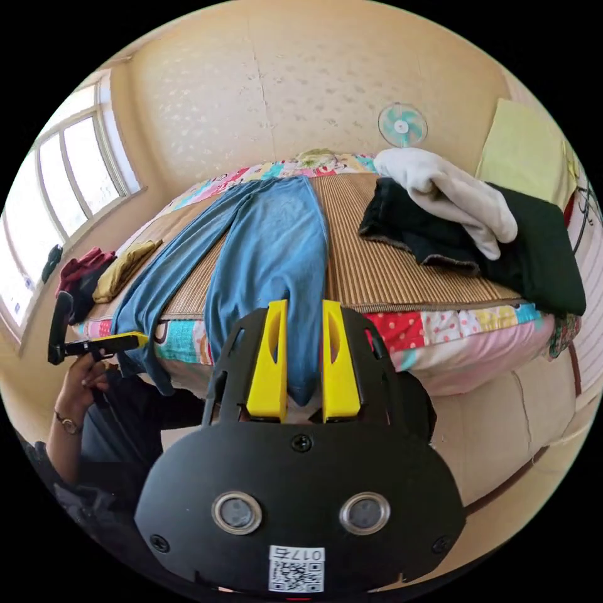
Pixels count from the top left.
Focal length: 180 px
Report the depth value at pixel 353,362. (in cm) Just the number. 7.7
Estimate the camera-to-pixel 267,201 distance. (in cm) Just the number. 52.2
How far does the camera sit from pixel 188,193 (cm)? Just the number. 108.1
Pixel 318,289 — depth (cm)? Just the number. 23.3
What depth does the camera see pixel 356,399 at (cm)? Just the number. 6.3
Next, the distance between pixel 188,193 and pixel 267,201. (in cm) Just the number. 116.0
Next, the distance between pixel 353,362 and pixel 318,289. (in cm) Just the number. 16.4
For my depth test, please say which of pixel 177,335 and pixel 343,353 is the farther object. pixel 177,335
